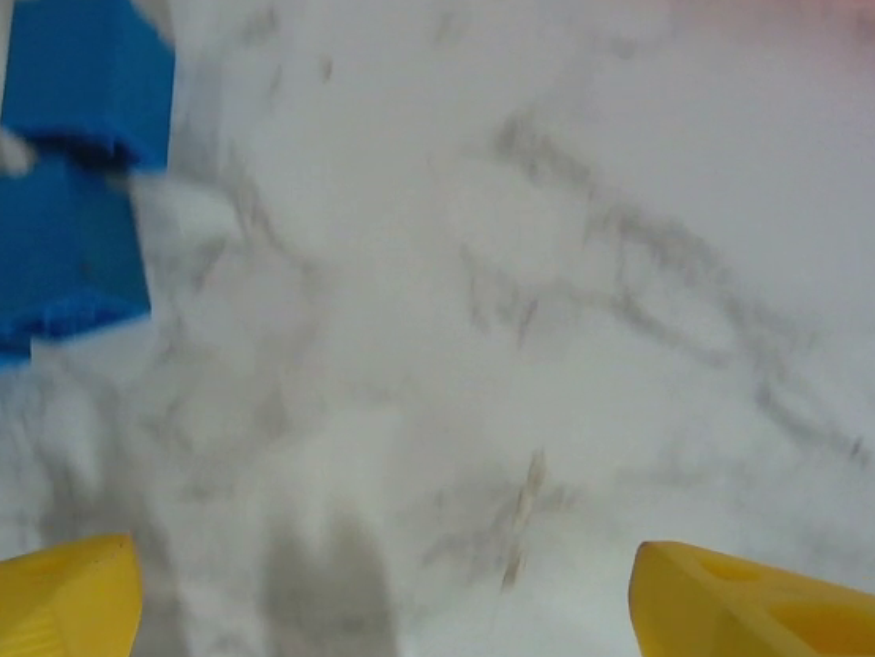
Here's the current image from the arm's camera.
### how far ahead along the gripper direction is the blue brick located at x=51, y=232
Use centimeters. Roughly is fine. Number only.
8

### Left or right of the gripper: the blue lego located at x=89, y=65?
left

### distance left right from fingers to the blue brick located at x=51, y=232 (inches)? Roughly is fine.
3 left

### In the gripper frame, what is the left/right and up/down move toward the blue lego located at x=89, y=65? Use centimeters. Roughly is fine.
8 left / 7 up

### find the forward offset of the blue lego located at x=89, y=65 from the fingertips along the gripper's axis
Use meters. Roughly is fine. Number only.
0.10

